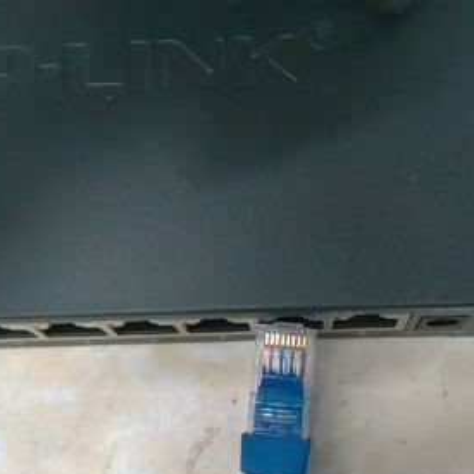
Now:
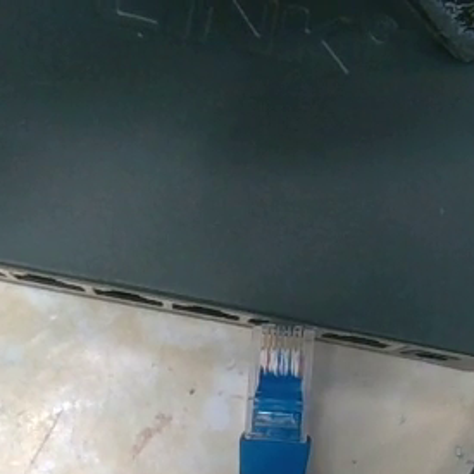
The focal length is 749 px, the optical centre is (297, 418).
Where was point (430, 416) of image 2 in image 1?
[472, 385]
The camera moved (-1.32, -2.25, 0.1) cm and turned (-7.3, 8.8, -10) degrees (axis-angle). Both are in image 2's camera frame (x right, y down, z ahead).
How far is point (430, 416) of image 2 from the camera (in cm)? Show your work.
In image 1: (472, 385)
Lens distortion: small
With the camera's turn undone = (472, 385) rotated by (7.3, -8.8, 10) degrees = (367, 311)
Parallax in y = 311 - 416 = -105 px
Pixels from centre = 311 - 418 = -107 px
Depth = (focal length * move down - pixels from centre * move ahead) / parallax = (749 * (-2.25) - (-107) * 0.1) / (-105) = (-1685.25 - (-10.7)) / (-105) = -1674.55 / (-105) = 15.9 cm
